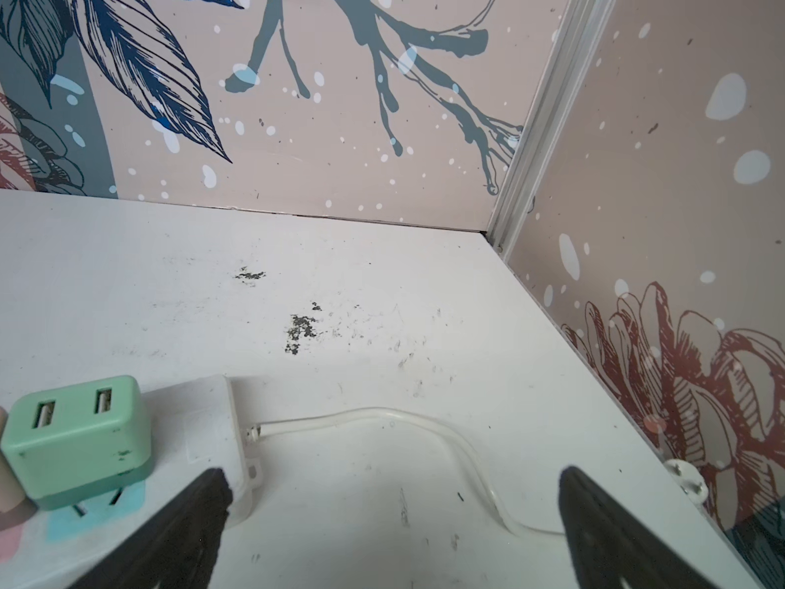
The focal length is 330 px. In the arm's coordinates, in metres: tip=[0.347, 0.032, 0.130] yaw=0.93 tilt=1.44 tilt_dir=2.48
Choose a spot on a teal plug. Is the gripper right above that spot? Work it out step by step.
Teal plug: pixel (75, 439)
Where the gripper would land: below the image
Gap right in the image: about -0.116 m
Gap up in the image: about 0.028 m
Image right, in the arm's axes = (cos(yaw), sin(yaw)) = (cos(0.93), sin(0.93)) = (0.598, 0.802)
Image up, in the arm's axes = (-sin(yaw), cos(yaw)) = (-0.802, 0.598)
Move = gap right * image right + gap up * image up = -0.116 * (0.598, 0.802) + 0.028 * (-0.802, 0.598) = (-0.092, -0.076) m
New position = tip + move = (0.347, 0.032) + (-0.092, -0.076) = (0.255, -0.044) m
Distance to move = sqrt((-0.092)^2 + (-0.076)^2) = 0.119 m
Lined up (within 0.02 m)? 0.119 >= 0.02, so no
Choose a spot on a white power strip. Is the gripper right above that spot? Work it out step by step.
White power strip: pixel (197, 437)
Where the gripper would land: below the image
Gap right in the image: about -0.092 m
Gap up in the image: about 0.061 m
Image right, in the arm's axes = (cos(yaw), sin(yaw)) = (cos(0.93), sin(0.93)) = (0.598, 0.802)
Image up, in the arm's axes = (-sin(yaw), cos(yaw)) = (-0.802, 0.598)
Move = gap right * image right + gap up * image up = -0.092 * (0.598, 0.802) + 0.061 * (-0.802, 0.598) = (-0.104, -0.037) m
New position = tip + move = (0.347, 0.032) + (-0.104, -0.037) = (0.243, -0.005) m
Distance to move = sqrt((-0.104)^2 + (-0.037)^2) = 0.110 m
Lined up (within 0.02 m)? 0.110 >= 0.02, so no
